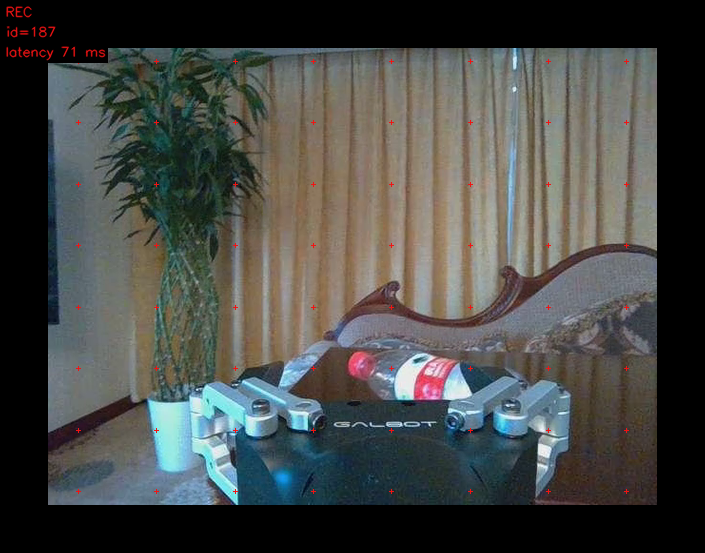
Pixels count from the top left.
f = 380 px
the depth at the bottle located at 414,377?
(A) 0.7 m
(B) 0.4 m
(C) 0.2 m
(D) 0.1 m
B

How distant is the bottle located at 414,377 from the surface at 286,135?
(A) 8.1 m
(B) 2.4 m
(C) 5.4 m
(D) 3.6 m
B

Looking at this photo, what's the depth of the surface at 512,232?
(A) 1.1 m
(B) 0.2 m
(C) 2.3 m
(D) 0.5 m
C

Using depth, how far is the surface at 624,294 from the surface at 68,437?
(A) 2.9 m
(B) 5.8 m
A

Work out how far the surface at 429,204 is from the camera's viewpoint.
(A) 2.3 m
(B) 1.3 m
A

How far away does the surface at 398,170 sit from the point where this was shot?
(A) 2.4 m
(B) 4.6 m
A

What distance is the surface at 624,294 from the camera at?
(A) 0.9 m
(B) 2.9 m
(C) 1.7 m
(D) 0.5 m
C

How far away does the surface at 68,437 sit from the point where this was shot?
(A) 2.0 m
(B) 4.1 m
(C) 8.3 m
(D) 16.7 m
A

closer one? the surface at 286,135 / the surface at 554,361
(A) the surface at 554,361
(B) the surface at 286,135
A

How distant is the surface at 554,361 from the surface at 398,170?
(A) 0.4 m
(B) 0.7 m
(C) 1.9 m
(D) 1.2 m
C

